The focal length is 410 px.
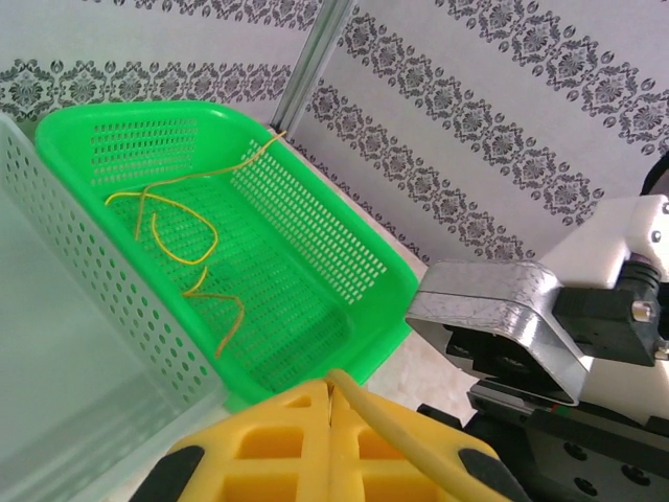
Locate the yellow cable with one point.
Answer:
(418, 445)

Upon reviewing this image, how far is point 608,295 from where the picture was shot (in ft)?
0.314

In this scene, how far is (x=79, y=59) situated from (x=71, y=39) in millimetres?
23

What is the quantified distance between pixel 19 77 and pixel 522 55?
2.026 ft

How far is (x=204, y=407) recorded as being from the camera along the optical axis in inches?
10.84

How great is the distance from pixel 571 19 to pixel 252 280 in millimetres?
532

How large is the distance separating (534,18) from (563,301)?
60.7 centimetres

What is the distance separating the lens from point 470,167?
670 mm

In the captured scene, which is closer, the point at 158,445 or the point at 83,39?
the point at 158,445

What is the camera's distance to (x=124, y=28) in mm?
453

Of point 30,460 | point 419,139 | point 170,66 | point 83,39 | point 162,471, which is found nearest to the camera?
point 162,471

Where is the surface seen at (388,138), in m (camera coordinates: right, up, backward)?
(0.108, 0.205, -0.729)

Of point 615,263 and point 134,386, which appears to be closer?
point 615,263

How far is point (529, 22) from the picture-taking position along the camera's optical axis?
55.9cm

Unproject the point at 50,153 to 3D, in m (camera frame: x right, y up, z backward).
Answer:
(-0.234, 0.085, -0.343)

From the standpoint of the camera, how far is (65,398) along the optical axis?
31.1 centimetres

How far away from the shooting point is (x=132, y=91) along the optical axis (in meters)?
0.519

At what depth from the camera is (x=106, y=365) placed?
1.119 feet
